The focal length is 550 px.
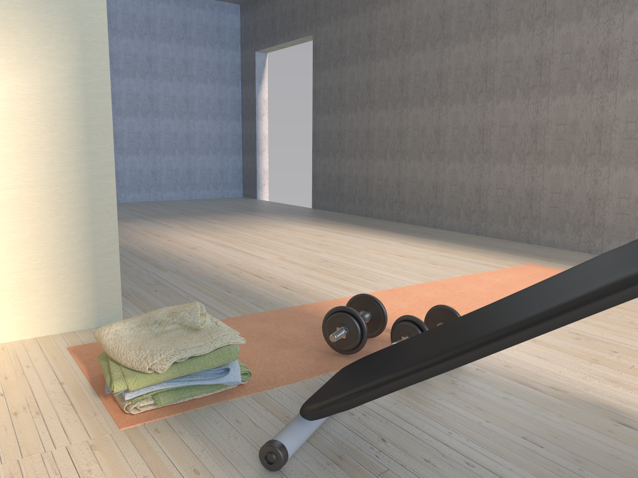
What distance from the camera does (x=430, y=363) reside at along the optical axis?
3.72 feet

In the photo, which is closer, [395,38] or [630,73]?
[630,73]

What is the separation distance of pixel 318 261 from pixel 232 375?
6.65ft

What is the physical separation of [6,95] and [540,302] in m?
1.89

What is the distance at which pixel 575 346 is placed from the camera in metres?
2.07

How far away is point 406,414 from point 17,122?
1676 millimetres

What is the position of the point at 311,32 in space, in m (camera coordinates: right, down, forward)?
(-0.08, -2.45, 6.52)

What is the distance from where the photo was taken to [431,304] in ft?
8.56

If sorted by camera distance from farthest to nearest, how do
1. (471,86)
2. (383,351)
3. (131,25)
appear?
(131,25) → (471,86) → (383,351)

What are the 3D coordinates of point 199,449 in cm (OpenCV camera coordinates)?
(-29, 51, 135)

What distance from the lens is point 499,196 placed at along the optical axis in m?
4.53

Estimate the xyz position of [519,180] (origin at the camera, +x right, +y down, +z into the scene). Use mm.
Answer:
(1582, -460, 4363)

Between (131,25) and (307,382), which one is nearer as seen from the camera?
(307,382)

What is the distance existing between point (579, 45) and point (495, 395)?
10.4ft

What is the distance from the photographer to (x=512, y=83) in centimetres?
434

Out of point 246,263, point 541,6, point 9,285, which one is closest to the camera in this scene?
point 9,285

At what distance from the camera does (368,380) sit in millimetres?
1221

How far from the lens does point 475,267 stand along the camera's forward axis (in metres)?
3.46

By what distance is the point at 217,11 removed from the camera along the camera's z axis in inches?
306

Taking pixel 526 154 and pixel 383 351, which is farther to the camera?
pixel 526 154

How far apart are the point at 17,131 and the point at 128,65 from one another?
569 cm

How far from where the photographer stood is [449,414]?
153 cm

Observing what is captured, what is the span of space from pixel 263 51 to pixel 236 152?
1.50 metres
